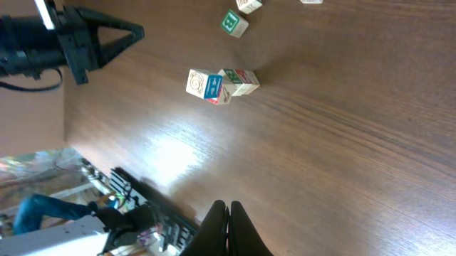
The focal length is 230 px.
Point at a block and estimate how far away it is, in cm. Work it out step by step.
Pixel: (235, 25)
Edge pixels: (224, 17), (244, 31)
Size in pixels = sqrt((244 - 224)^2 + (31 - 17)^2) = 24 px
Real size ≈ 4.1 cm
Depth = focal length * real size / size in pixels = 230 * 4.1 / 24 = 39.3 cm
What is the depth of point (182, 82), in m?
0.50
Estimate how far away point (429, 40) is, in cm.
27.4
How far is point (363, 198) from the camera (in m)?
0.33
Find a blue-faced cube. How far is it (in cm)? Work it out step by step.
Pixel: (203, 82)
Edge pixels: (187, 80), (220, 88)
Size in pixels = sqrt((220 - 187)^2 + (88 - 80)^2) = 34 px
Real size ≈ 4.3 cm
Depth = focal length * real size / size in pixels = 230 * 4.3 / 34 = 29.1 cm
